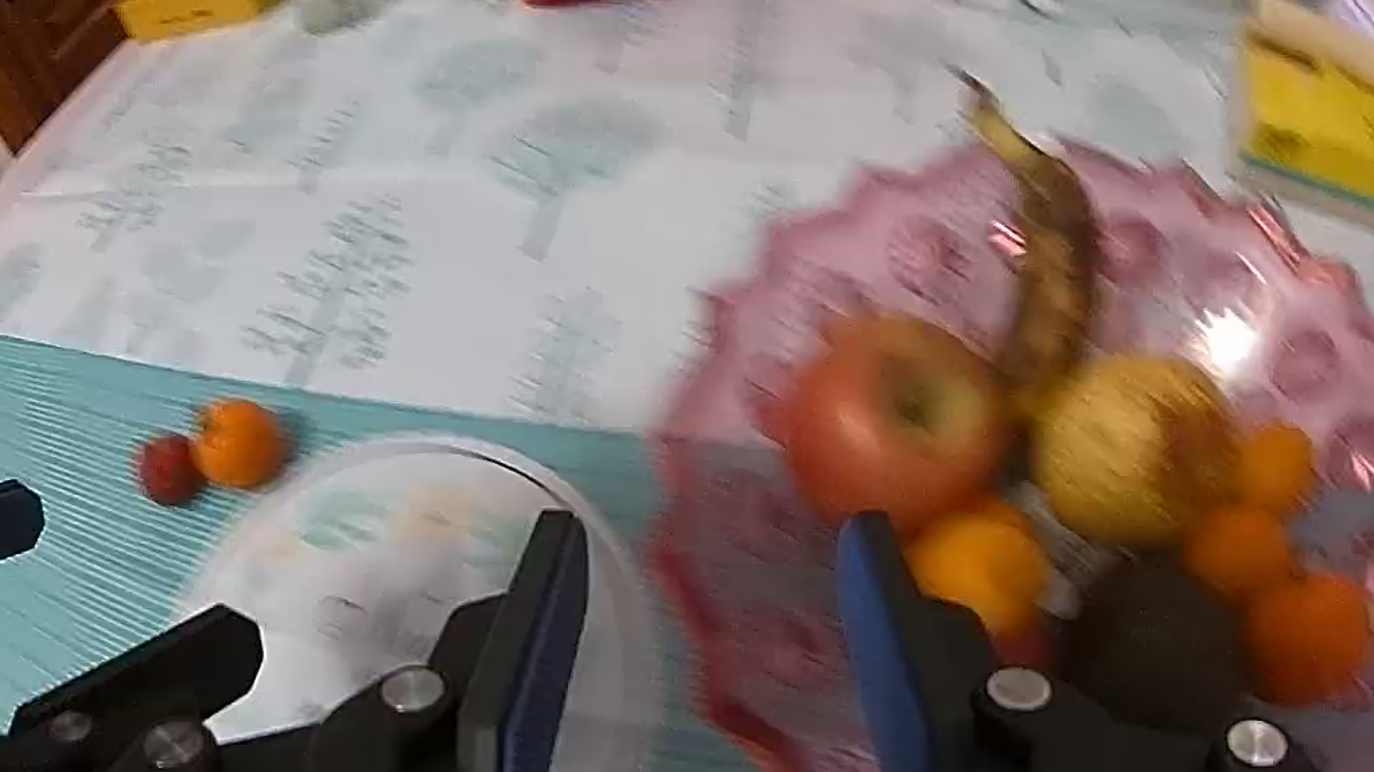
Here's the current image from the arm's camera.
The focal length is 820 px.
(1) Test: the apple at (898, 422) width greater than 10cm? Yes or no?
Solution: No
(2) What depth would a depth sensor at the camera report for the apple at (898, 422)? Tell me briefly.
Solution: The depth of the apple at (898, 422) is 21.2cm.
